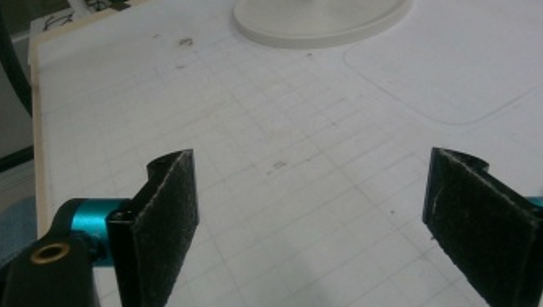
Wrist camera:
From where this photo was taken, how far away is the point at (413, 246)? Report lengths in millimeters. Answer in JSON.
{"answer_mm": 192}
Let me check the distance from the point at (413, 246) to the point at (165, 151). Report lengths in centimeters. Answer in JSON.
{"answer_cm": 19.5}
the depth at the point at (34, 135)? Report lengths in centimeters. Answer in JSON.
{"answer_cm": 33.6}
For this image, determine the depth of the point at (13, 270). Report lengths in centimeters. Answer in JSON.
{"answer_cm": 5.9}
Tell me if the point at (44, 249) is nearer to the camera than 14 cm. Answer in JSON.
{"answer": true}
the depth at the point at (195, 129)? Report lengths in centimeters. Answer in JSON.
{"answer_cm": 29.7}
